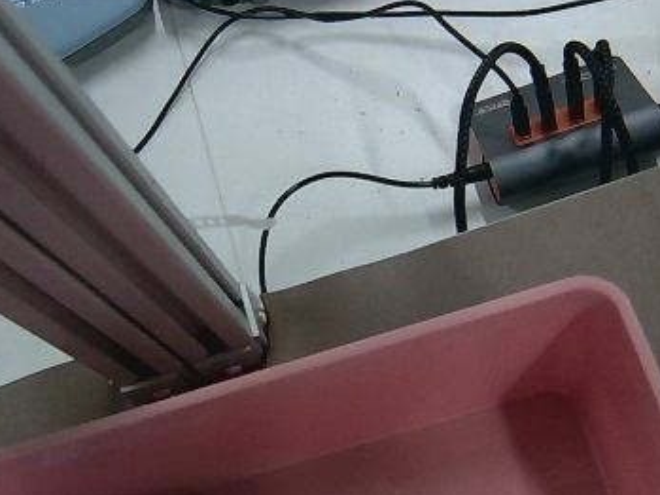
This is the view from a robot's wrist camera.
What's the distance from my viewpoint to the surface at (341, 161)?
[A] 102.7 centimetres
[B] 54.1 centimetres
[B]
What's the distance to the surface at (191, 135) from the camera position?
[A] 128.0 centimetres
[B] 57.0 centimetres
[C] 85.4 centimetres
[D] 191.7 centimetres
[B]
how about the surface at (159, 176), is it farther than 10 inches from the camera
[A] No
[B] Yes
[B]
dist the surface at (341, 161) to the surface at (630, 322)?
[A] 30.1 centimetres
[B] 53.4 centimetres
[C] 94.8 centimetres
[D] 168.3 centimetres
[A]
